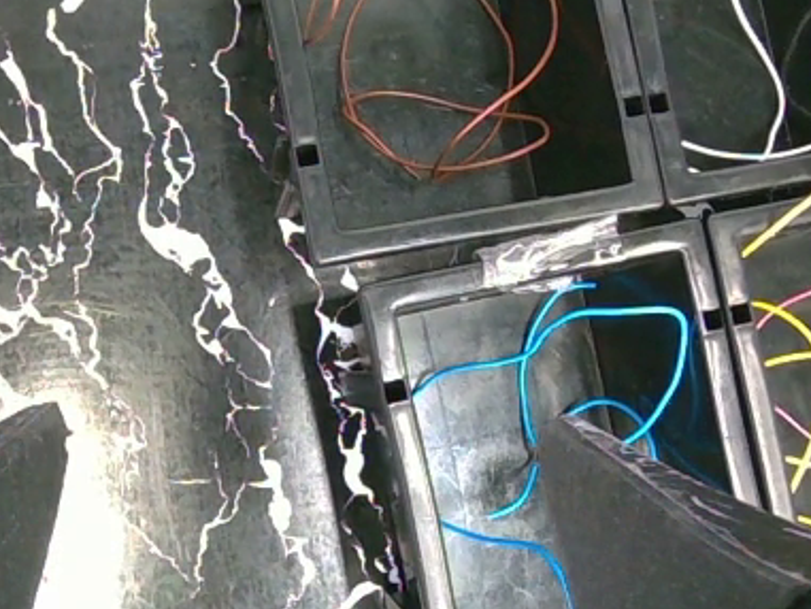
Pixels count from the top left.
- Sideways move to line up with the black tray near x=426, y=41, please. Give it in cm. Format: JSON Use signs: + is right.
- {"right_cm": 4.6}
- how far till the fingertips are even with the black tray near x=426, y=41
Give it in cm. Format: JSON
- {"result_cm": 23.2}
